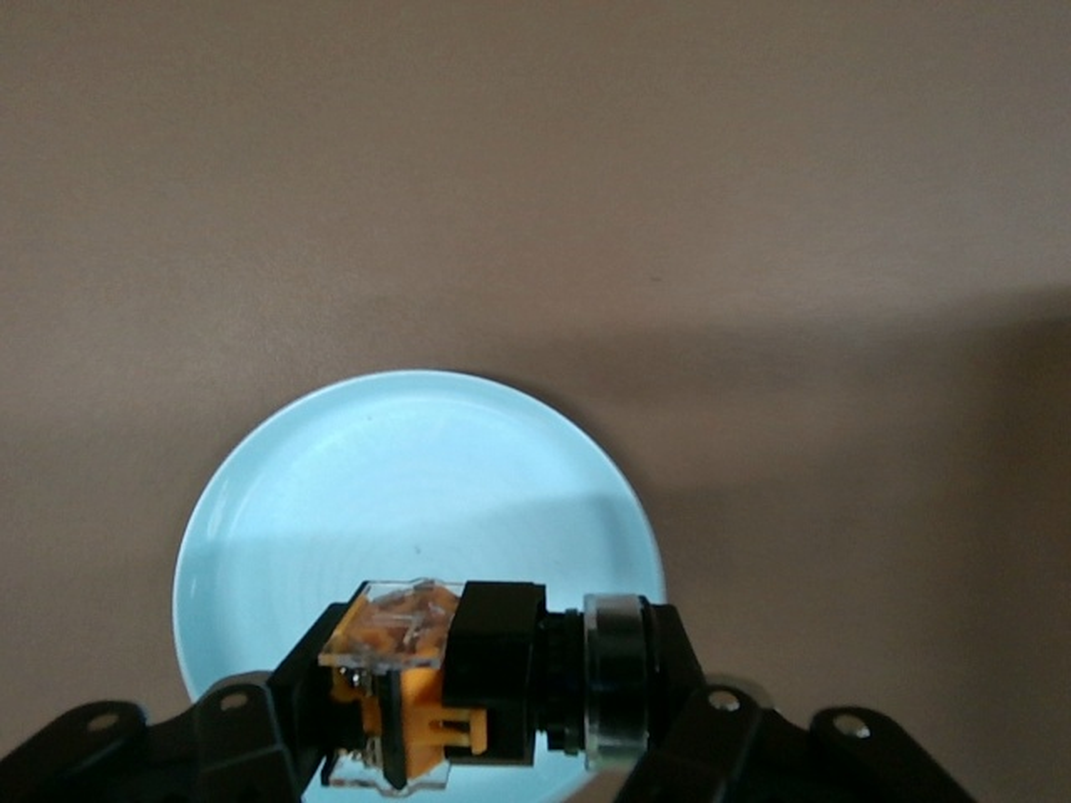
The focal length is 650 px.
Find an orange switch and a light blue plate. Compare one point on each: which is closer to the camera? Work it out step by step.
Orange switch: pixel (452, 678), depth ≈ 12.1 cm
Light blue plate: pixel (419, 485), depth ≈ 25.4 cm
Compare the depths: 12.1 < 25.4
Closer to the camera: orange switch
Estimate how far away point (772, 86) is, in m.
0.255
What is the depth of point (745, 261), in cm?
26.0
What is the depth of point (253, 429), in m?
0.255
